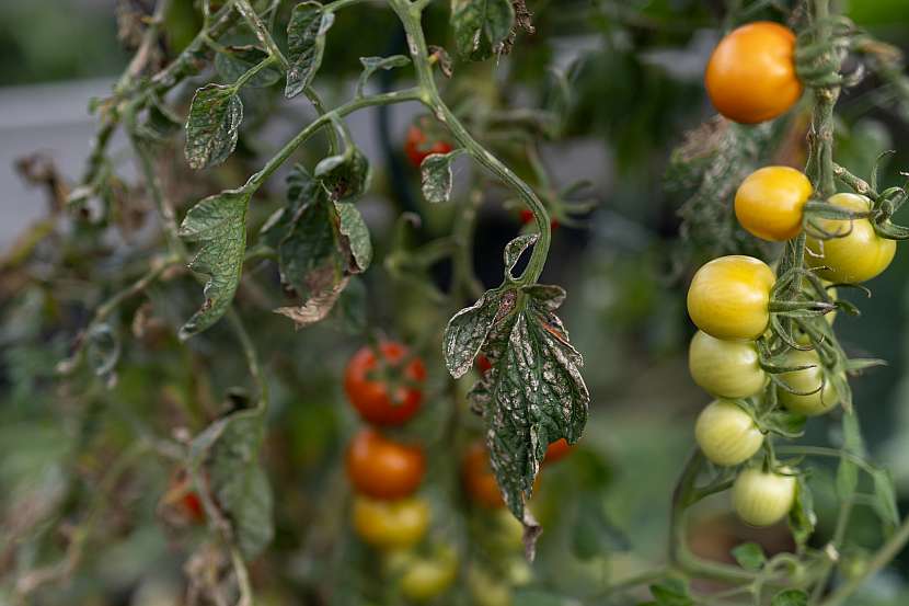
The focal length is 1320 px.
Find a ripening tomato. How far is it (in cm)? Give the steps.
Pixel: (754, 72)
Opposite edges: (735, 121), (774, 23)
Size in pixels = √((774 - 735)² + (121 - 23)²) = 105 px
Real size ≈ 3.0 cm
Depth = focal length · real size / size in pixels = 1320 · 3.0 / 105 = 37.7 cm
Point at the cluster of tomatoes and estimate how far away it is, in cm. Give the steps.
Pixel: (754, 289)
Opposite edges: (762, 522), (780, 26)
Size in pixels = √((780 - 762)² + (522 - 26)²) = 496 px
Real size ≈ 14.2 cm
Depth = focal length · real size / size in pixels = 1320 · 14.2 / 496 = 37.8 cm
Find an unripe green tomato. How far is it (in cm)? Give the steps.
Pixel: (850, 246)
Opposite edges: (849, 283), (852, 194)
Size in pixels = √((852 - 849)² + (283 - 194)²) = 89 px
Real size ≈ 2.5 cm
Depth = focal length · real size / size in pixels = 1320 · 2.5 / 89 = 37.1 cm
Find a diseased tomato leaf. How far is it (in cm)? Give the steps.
Pixel: (519, 375)
Opposite edges: (508, 246), (528, 519)
Size in pixels = √((528 - 508)² + (519 - 246)²) = 274 px
Real size ≈ 7.8 cm
Depth = focal length · real size / size in pixels = 1320 · 7.8 / 274 = 37.6 cm
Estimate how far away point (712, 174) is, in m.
0.47
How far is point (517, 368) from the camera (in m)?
0.38
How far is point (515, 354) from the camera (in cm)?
37.6
